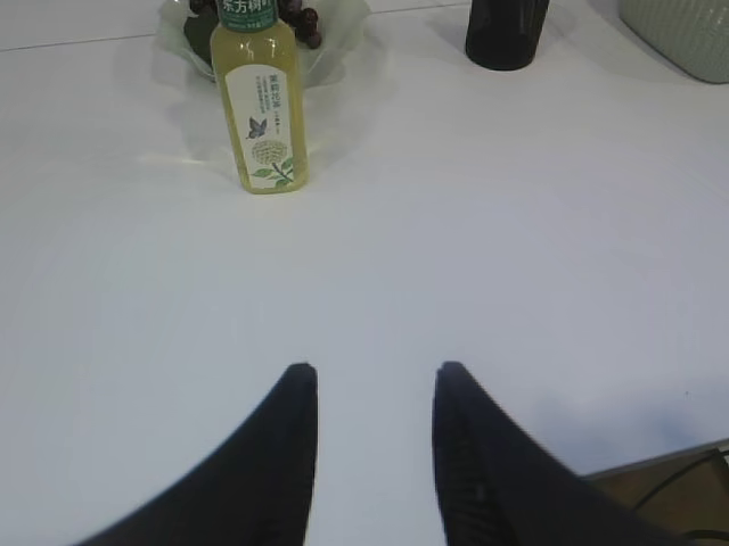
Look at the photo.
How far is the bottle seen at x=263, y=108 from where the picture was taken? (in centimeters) Roughly 42.2 centimeters
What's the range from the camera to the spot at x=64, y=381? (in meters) Roughly 0.378 meters
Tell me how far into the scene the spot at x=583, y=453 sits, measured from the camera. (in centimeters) Roughly 35.3 centimeters
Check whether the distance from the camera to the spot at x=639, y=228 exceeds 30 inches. Nope
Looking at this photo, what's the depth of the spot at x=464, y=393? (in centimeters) Roughly 10.2 centimeters
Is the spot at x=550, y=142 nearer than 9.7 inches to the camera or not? Nope
